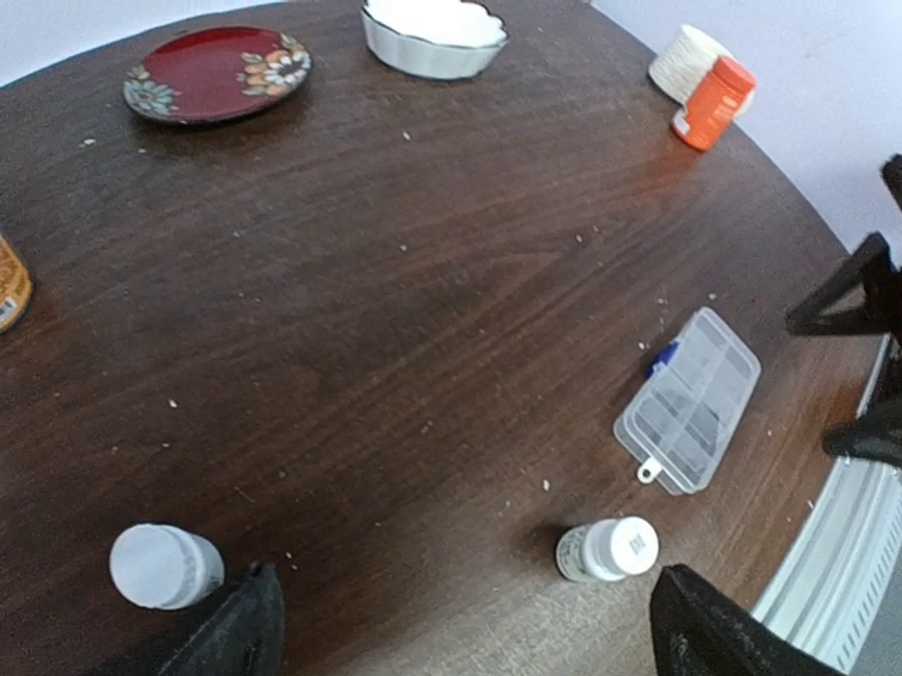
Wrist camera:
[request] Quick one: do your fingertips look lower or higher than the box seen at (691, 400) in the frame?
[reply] The fingertips are lower in the frame.
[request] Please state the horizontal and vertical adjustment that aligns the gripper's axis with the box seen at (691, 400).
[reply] The in-plane displacement from the gripper axis to the box seen at (691, 400) amounts to 136 millimeters to the right and 50 millimeters down.
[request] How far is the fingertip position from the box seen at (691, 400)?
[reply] Straight-line range from the fingertips to the box seen at (691, 400): 223 millimeters.
